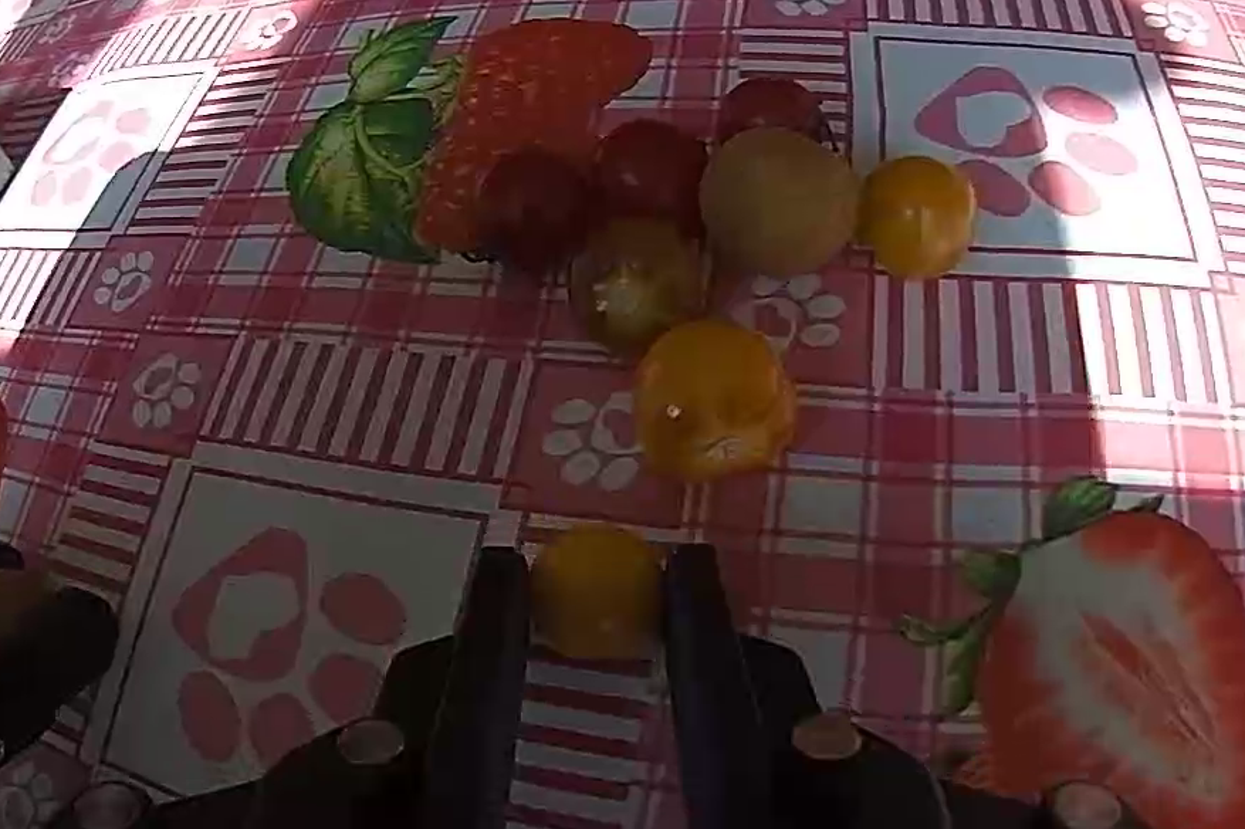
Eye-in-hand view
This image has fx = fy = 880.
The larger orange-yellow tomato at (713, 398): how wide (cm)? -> 2.3 cm.
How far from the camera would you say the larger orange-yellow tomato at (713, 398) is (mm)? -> 124 mm.
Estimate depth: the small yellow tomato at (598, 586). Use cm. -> 11.7 cm.
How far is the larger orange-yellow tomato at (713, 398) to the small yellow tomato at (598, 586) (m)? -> 0.031 m.
